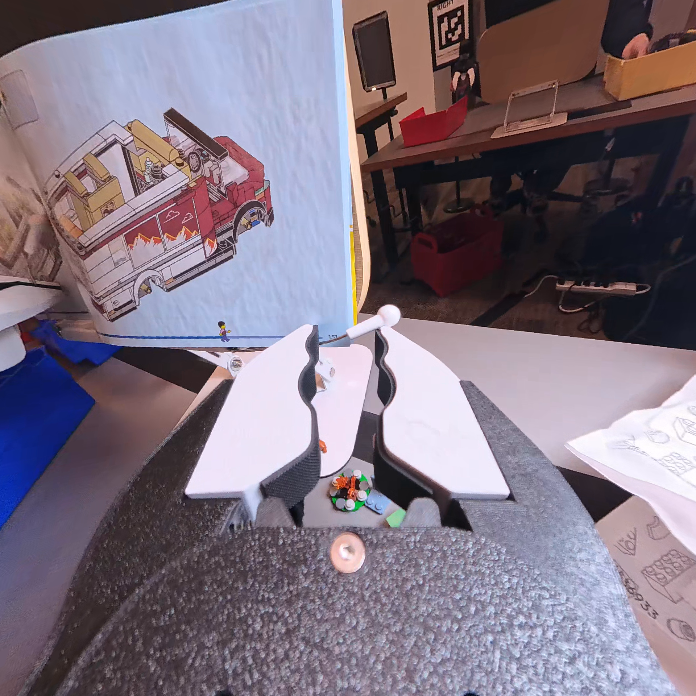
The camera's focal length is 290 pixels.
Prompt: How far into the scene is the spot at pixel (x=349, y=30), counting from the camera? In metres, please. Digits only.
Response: 3.224

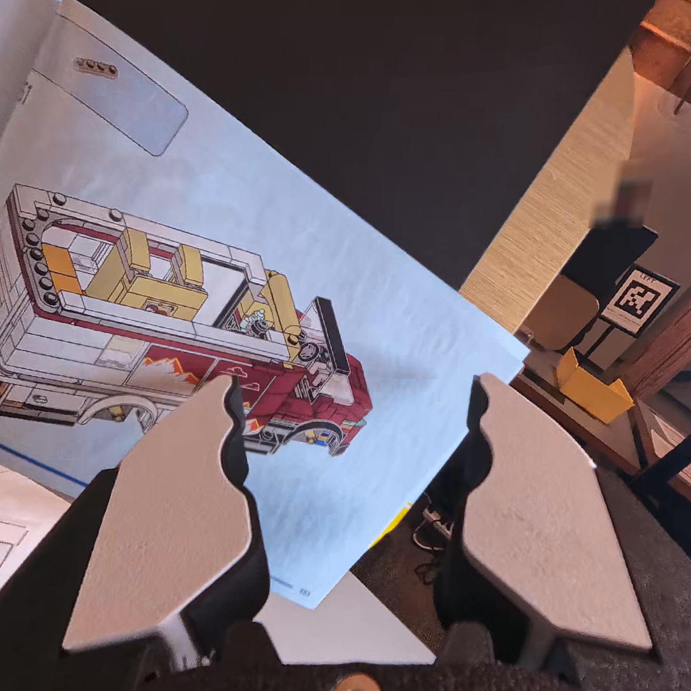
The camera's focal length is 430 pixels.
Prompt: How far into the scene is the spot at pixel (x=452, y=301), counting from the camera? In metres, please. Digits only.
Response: 0.138

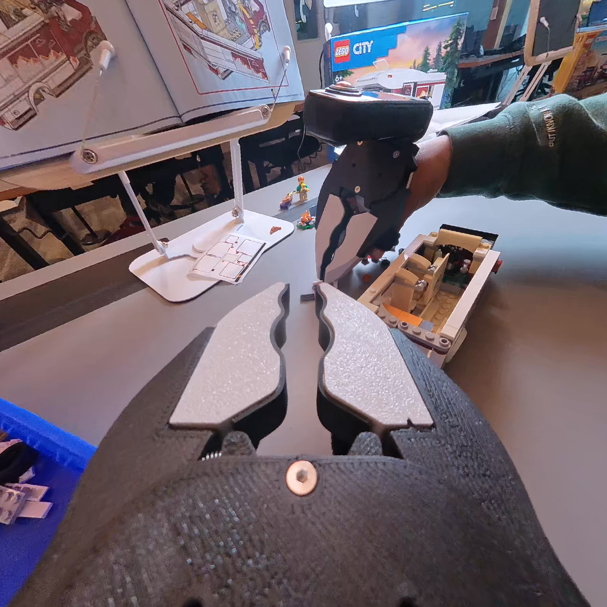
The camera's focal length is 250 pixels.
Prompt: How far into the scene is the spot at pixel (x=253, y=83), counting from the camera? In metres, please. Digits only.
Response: 0.290

